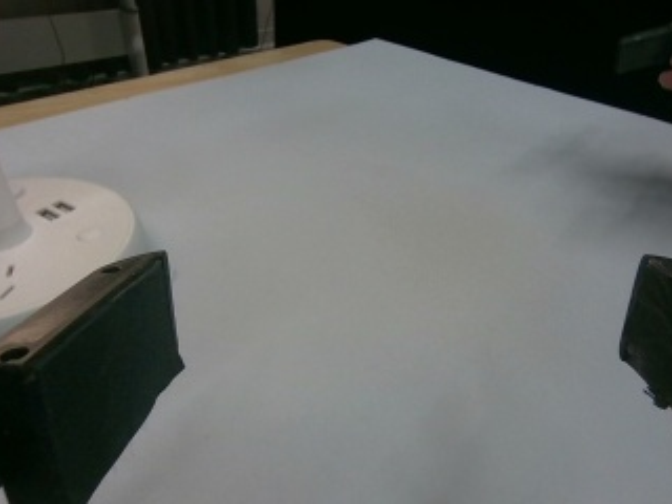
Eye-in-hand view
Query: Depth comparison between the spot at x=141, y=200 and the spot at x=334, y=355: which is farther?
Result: That's the spot at x=141, y=200.
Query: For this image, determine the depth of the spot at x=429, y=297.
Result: 250 mm, roughly.
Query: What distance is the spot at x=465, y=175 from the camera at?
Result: I'd estimate 365 mm.
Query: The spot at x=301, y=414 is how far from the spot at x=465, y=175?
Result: Around 249 mm.
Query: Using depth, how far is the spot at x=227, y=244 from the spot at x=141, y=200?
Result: Just about 76 mm.
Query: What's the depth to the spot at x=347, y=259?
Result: Around 270 mm.
